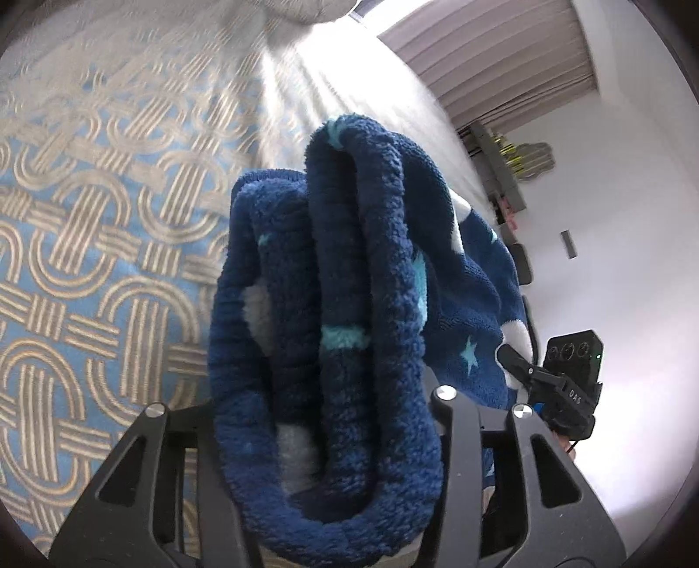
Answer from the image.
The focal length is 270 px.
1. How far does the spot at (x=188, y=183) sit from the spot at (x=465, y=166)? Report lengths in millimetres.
972 mm
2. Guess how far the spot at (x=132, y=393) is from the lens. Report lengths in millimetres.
107 mm
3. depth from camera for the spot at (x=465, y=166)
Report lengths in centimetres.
86.5 cm
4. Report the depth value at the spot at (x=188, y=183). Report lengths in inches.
6.7 in
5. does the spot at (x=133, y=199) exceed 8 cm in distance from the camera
yep
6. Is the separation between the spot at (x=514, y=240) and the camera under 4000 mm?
yep
